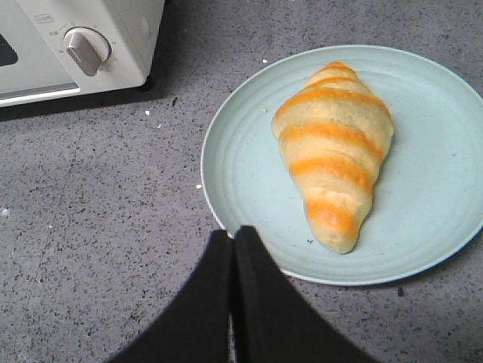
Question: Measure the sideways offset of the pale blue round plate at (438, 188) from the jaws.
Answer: 5.3 in to the right.

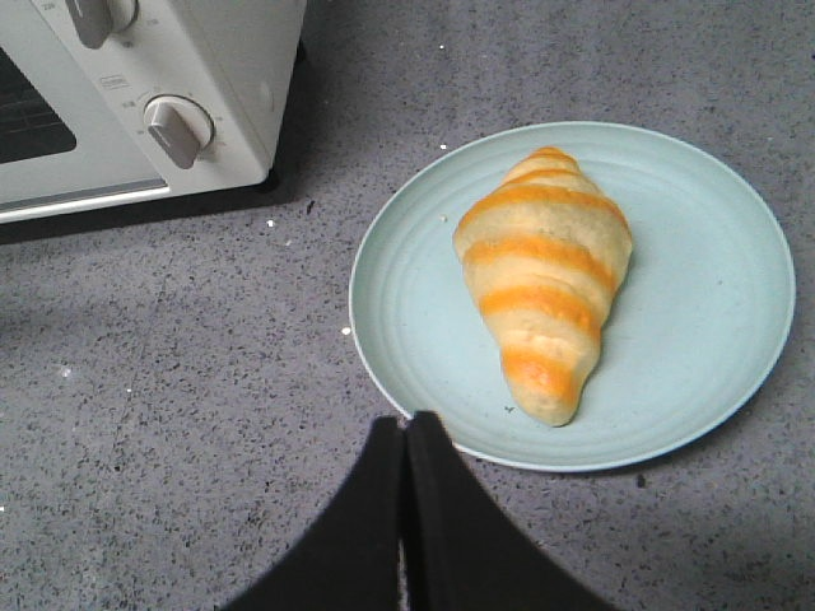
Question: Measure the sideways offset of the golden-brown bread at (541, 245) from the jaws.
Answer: 2.4 in to the right.

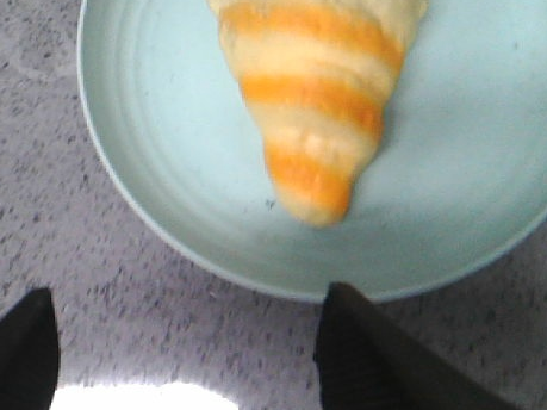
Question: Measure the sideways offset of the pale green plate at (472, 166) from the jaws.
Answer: 4.4 in to the right.

